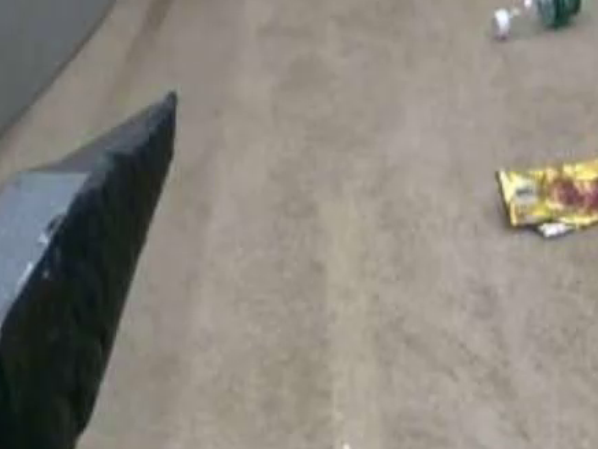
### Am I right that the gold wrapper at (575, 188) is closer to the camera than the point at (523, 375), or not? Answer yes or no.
No.

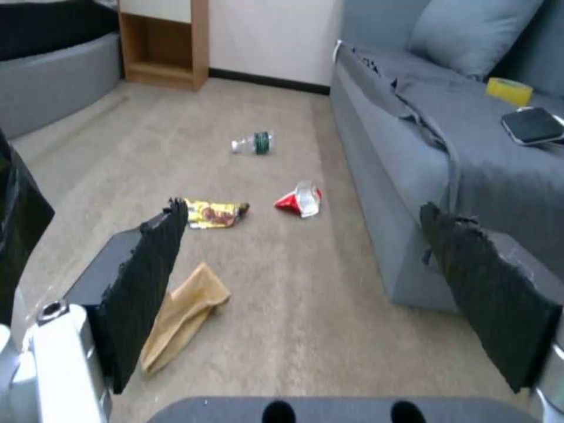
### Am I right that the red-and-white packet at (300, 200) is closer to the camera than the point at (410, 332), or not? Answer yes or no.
No.

